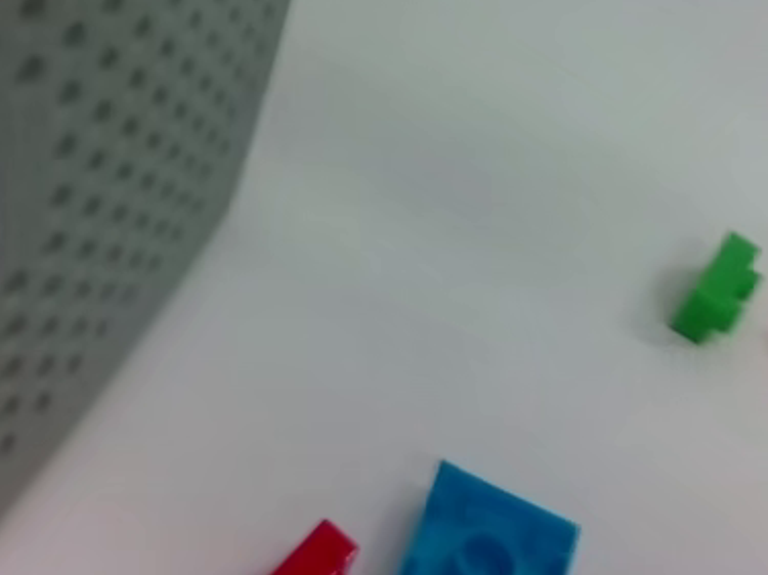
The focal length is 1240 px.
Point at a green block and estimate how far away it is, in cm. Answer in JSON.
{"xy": [713, 307], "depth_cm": 31.9}
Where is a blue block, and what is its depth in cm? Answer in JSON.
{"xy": [490, 553], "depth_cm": 25.4}
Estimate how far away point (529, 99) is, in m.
0.39
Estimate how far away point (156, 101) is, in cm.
21.1
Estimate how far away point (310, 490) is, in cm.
26.6
